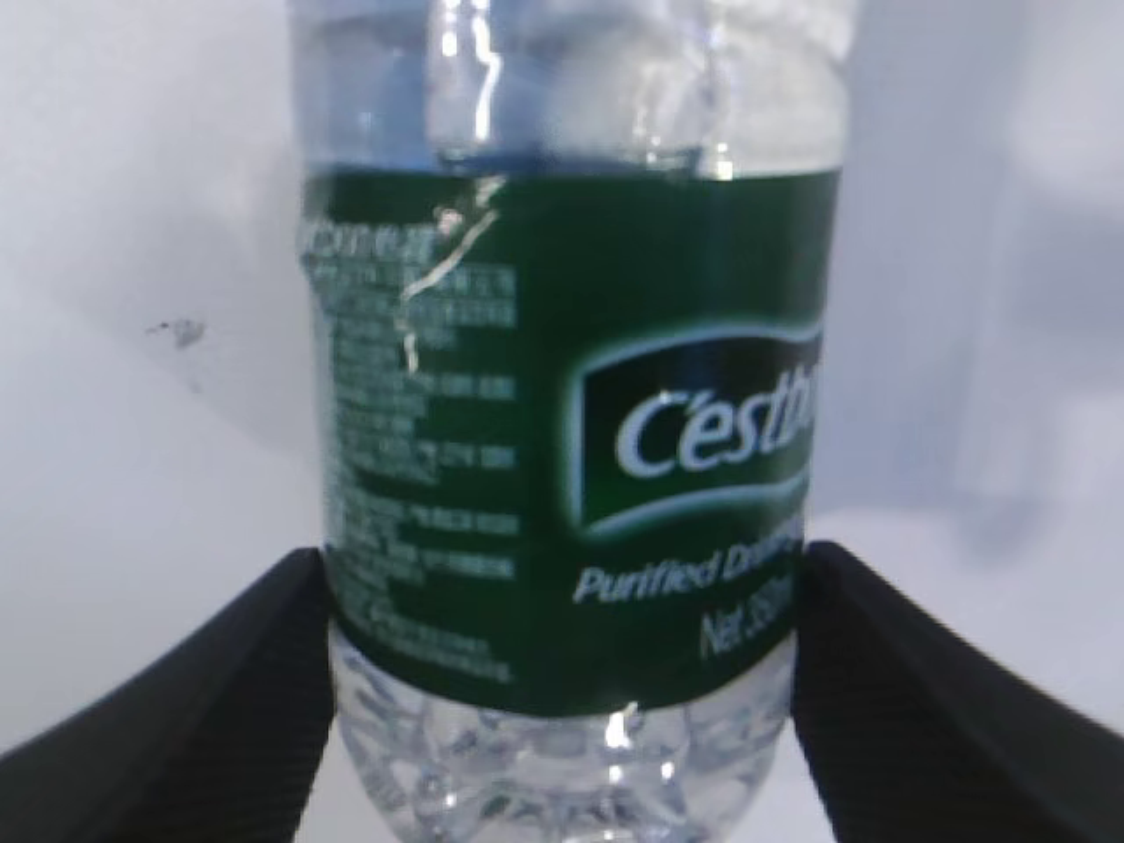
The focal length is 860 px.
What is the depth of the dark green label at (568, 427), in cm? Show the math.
Actual size: about 5.3 cm
Endpoints: (567, 714), (569, 178)
Size in pixels = sqrt((569 - 567)^2 + (714 - 178)^2) = 536 px
Depth = focal length * actual size / size in pixels = 860 * 5.3 / 536 = 8.5 cm
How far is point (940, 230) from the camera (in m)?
0.130
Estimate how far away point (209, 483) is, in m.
0.148
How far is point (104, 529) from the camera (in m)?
0.151
